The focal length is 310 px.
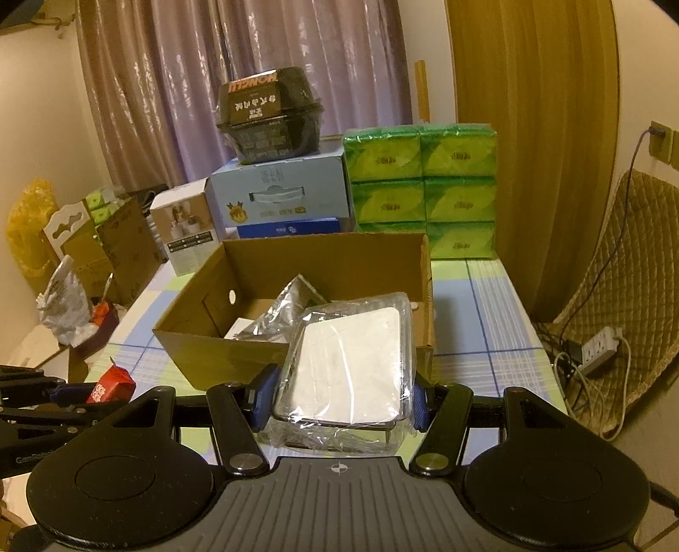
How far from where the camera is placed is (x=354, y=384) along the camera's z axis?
0.385 feet

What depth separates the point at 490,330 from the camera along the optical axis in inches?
17.41

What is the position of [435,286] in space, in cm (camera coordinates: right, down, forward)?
(17.0, -1.3, 54.3)

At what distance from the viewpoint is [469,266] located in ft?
1.87

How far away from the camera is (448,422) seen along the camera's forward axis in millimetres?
73

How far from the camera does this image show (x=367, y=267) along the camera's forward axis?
1.596ft

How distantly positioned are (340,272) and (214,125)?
1.41 meters

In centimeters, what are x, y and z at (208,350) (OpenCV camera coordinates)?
(-15.2, 6.7, 34.5)

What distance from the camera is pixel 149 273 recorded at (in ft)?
4.51

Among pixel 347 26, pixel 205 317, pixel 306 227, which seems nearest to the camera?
pixel 205 317

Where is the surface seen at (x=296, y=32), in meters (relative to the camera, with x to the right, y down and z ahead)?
(-0.200, -1.222, 1.105)

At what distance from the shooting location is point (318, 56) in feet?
3.84

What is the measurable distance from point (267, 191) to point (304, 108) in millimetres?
177

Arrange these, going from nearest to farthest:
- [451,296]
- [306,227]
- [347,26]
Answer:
1. [451,296]
2. [306,227]
3. [347,26]

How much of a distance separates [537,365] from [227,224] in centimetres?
64.1

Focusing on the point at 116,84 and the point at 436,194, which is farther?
the point at 116,84

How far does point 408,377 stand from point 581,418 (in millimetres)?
795

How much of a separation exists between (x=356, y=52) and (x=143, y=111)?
1.19 metres

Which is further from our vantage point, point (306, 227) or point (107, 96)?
point (107, 96)

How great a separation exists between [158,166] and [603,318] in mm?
2136

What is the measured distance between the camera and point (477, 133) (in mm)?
442

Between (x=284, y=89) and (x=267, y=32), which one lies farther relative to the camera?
(x=267, y=32)

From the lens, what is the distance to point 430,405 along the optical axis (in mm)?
93
